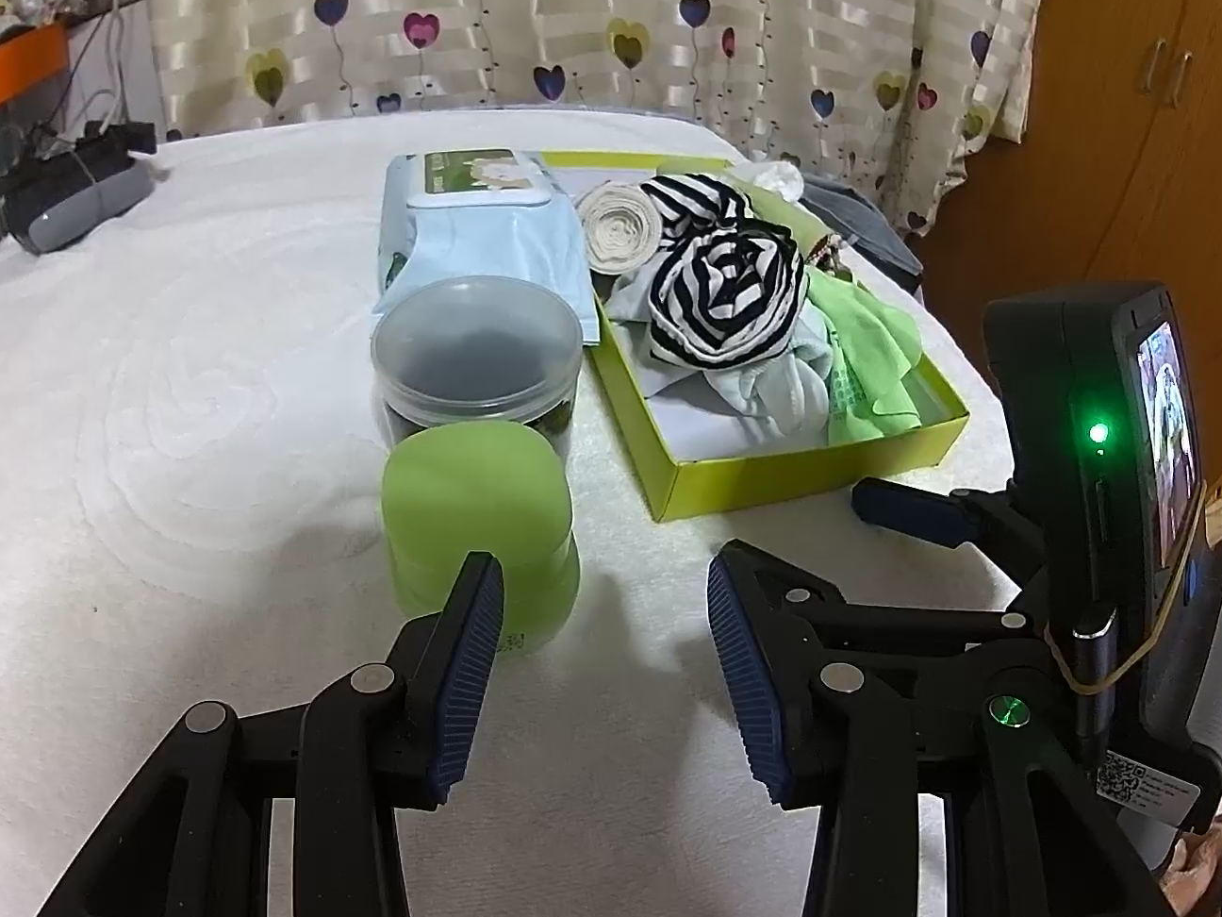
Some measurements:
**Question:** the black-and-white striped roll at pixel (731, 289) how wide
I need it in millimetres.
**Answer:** 63 millimetres

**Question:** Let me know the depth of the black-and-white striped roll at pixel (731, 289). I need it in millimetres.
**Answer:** 214 millimetres

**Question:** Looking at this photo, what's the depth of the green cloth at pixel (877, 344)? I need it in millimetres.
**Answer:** 243 millimetres

